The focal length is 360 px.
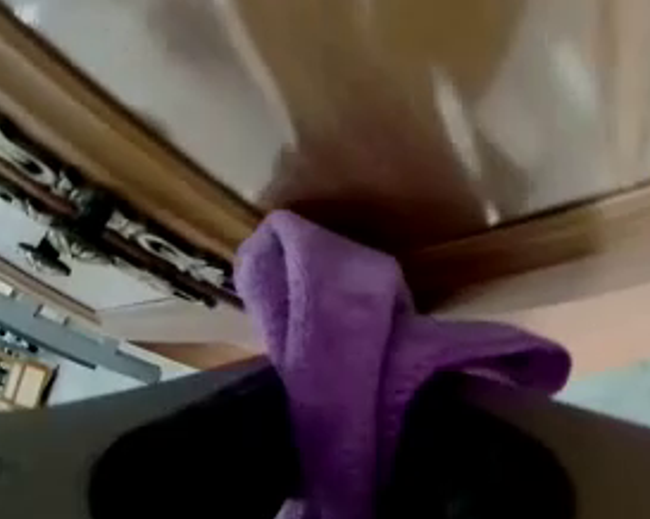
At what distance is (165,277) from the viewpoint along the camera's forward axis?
14.2 centimetres

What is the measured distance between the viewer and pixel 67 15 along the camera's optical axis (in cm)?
5.5

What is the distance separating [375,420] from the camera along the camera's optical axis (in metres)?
0.09

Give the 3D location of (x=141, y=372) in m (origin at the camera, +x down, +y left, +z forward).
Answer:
(0.349, 0.536, 1.019)

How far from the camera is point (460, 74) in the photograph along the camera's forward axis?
0.215 ft

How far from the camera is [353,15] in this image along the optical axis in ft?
0.19

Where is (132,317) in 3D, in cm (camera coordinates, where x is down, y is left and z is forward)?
(5.1, 15.2, 27.3)

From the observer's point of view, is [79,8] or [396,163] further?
[396,163]

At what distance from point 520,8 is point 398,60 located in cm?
2.7

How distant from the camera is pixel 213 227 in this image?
0.371 ft

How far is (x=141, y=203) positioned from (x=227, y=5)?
0.240ft

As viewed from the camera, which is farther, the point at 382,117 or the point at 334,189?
the point at 334,189

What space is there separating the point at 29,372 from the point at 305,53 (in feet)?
7.89

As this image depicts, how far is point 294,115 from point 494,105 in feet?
0.17

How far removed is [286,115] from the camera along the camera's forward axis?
89mm

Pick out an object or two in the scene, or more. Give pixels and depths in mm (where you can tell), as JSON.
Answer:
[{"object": "cloth", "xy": [332, 370], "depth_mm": 89}, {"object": "ornate metal pulls", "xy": [51, 198]}]

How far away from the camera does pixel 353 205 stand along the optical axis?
0.11 m
